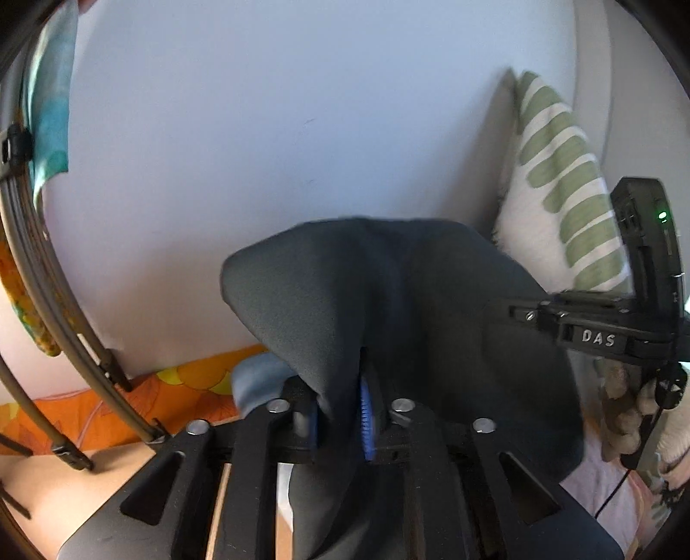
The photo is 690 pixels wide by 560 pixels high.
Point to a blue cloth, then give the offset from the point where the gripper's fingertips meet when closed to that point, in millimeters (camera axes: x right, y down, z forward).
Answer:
(255, 381), offset (-69, 48, 75)

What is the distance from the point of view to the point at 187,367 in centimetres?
24.0

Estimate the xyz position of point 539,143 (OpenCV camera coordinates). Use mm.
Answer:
(282, -197, 245)

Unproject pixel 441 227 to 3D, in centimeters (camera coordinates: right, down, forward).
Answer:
(8.9, -4.9, 21.0)

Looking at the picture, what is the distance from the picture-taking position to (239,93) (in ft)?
0.465

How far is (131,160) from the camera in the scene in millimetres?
125

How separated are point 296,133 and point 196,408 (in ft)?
0.858

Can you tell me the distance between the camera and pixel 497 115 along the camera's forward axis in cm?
27.9

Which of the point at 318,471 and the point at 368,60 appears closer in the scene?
the point at 318,471

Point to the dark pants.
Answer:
[388, 302]

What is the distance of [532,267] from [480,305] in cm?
20.3

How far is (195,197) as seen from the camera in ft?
0.560

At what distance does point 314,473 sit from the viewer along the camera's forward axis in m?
0.093

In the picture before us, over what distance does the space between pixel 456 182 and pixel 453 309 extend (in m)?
0.217

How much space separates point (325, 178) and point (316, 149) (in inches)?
1.15

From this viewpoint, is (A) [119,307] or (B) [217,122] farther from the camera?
(A) [119,307]

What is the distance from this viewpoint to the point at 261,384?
0.661ft

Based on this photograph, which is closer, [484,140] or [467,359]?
[467,359]

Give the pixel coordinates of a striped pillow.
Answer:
(559, 194)

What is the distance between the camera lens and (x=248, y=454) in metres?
0.061
